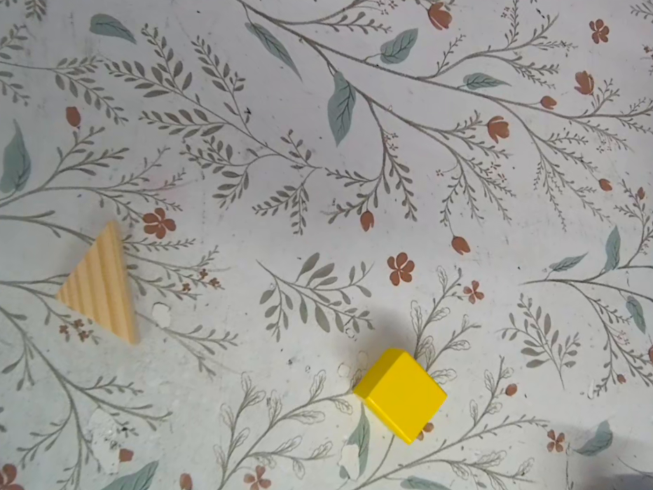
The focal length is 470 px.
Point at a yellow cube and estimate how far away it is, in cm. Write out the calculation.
Pixel: (399, 393)
Endpoints: (378, 419), (425, 370)
Span in pixels = sqrt((425 - 378)^2 + (419 - 370)^2) = 68 px
Actual span ≈ 3.1 cm
Depth = focal length * actual span / span in pixels = 470 * 3.1 / 68 = 21.4 cm
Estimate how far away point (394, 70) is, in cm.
28.1
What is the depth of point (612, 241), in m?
0.302
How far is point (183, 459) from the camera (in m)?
0.226
